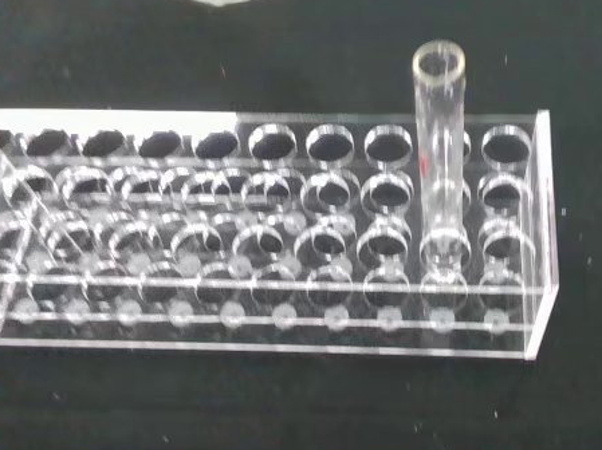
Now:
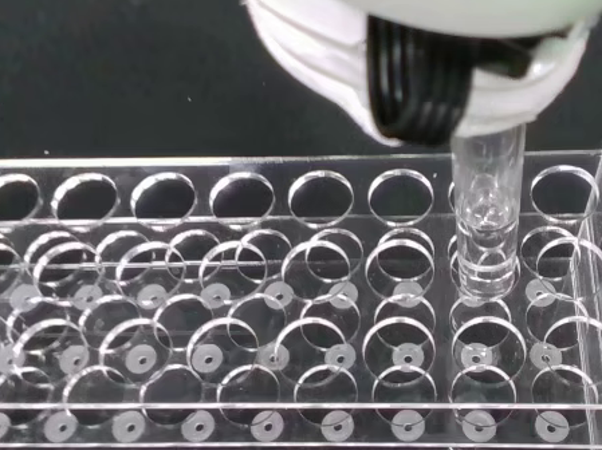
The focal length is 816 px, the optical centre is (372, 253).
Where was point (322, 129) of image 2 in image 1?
[330, 95]
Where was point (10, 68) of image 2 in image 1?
[80, 39]
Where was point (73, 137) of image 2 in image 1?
[132, 96]
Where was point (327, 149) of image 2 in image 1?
[334, 111]
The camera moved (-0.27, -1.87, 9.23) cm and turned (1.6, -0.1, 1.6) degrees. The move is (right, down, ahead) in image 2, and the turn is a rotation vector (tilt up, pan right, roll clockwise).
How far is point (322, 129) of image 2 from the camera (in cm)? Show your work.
Match in image 1: (330, 95)
Lens distortion: small
With the camera's turn undone = (330, 95) rotated by (-1.6, 0.1, -1.6) degrees = (328, 120)
Parallax in y = 120 − 129 = -9 px, too small to triangulate
Depth ≈ 34.4 cm
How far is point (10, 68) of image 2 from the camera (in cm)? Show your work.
Match in image 1: (80, 39)
Lens distortion: small
With the camera's turn undone = (80, 39) rotated by (-1.6, 0.1, -1.6) degrees = (78, 71)
Parallax in x = 78 − 10 = 68 px
Pixels from centre = 78 − 372 = -294 px
Depth = (focal length × move right − pixels from centre × move ahead) / parallax = (816 × (-0.27) − (-294) × 9.23) / 68 = (-220.32 − (-2713.62)) / 68 = 2493.3 / 68 = 36.7 cm
